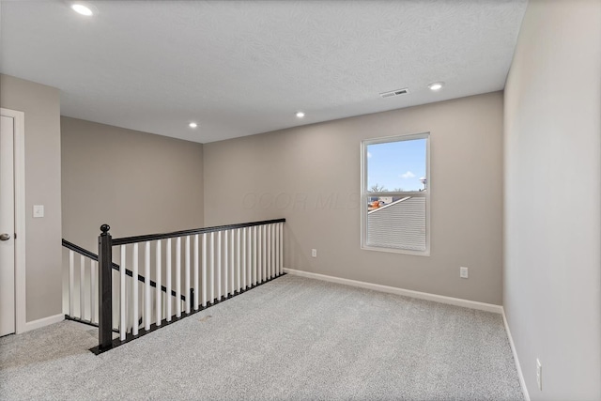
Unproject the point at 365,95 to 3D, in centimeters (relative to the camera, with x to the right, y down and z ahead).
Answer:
(75, -120, 308)

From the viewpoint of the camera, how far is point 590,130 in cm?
83

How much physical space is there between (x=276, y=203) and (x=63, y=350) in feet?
10.3

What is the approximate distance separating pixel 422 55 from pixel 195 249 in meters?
2.96

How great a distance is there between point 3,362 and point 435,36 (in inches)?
160

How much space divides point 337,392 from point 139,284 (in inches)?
145

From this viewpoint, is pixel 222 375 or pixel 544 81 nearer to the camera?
pixel 544 81

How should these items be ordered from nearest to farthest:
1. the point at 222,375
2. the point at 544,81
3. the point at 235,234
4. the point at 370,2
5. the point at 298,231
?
1. the point at 544,81
2. the point at 370,2
3. the point at 222,375
4. the point at 235,234
5. the point at 298,231

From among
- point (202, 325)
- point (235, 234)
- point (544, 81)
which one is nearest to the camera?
point (544, 81)

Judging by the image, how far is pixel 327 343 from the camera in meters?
2.34

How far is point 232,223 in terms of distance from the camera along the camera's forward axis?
17.5 ft

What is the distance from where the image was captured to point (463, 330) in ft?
8.34

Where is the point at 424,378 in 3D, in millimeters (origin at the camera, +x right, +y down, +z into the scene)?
(858, 1230, 1861)

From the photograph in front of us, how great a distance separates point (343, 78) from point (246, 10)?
124cm

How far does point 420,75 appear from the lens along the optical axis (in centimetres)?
257

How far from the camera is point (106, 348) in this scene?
2.22 metres

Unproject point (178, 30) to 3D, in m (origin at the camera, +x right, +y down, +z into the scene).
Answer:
(-0.84, -1.18, 1.87)

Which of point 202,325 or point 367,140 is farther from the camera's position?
point 367,140

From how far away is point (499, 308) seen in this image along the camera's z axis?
114 inches

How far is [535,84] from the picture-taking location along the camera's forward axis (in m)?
1.46

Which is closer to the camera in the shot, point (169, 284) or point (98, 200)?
point (169, 284)

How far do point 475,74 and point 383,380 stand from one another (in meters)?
2.74

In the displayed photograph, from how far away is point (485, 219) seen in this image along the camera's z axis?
9.80 feet
